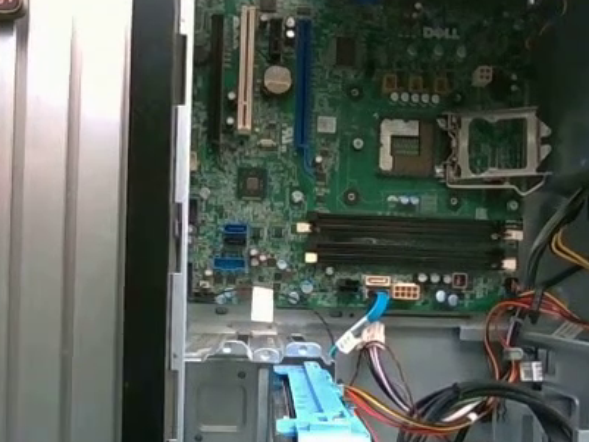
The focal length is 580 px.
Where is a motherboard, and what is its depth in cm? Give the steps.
Position in the image: (369, 147)
Edge pixels: (363, 304), (374, 4)
Size in pixels = sqrt((374 - 363)^2 + (304 - 4)^2) = 300 px
True size ≈ 21.7 cm
Depth = focal length * true size / size in pixels = 580 * 21.7 / 300 = 42.0 cm
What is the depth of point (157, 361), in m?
0.26
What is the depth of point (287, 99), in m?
0.42
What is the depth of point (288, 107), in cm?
41.7
